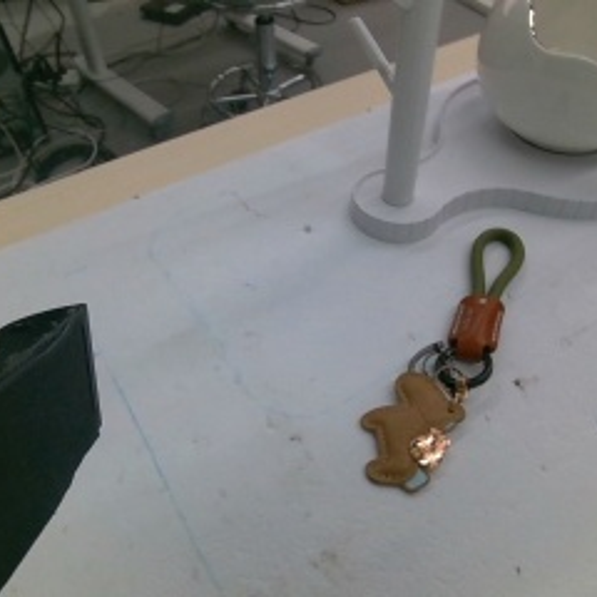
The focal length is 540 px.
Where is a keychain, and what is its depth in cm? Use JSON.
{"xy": [411, 424], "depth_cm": 25.0}
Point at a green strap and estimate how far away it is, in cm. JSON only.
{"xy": [498, 235], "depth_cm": 33.1}
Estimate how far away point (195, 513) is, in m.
0.233
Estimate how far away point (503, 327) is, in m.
0.292
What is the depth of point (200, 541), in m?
0.226
